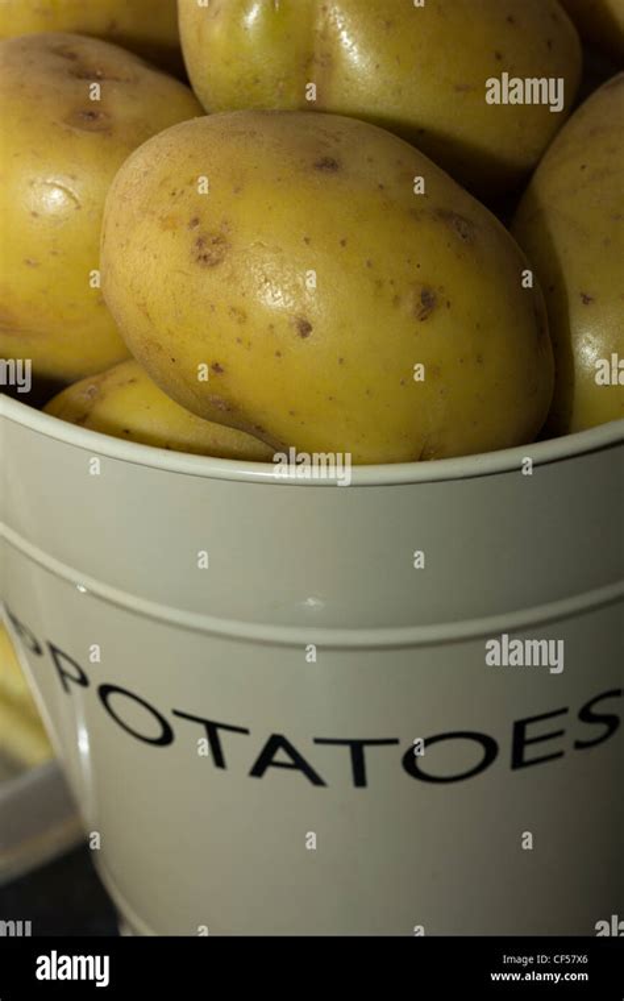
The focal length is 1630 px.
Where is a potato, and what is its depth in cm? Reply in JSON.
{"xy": [323, 290], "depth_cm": 33.8}
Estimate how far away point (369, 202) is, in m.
0.34
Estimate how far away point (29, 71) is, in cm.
40.0
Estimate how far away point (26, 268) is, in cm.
39.3
